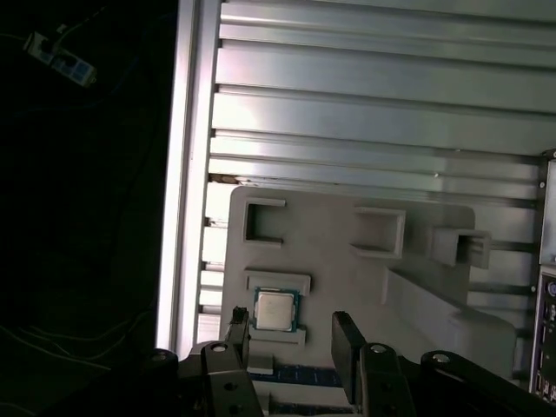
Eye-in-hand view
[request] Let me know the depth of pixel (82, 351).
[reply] 1155 millimeters
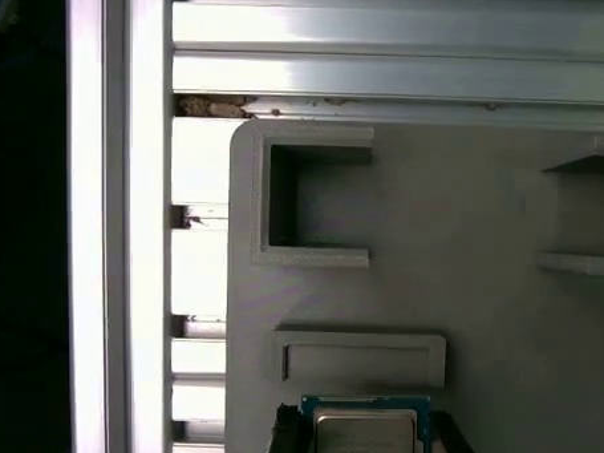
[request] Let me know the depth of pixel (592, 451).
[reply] 175 millimeters
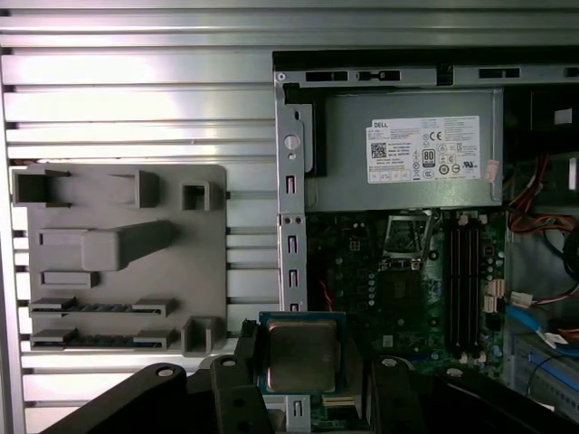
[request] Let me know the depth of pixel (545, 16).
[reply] 393 millimeters
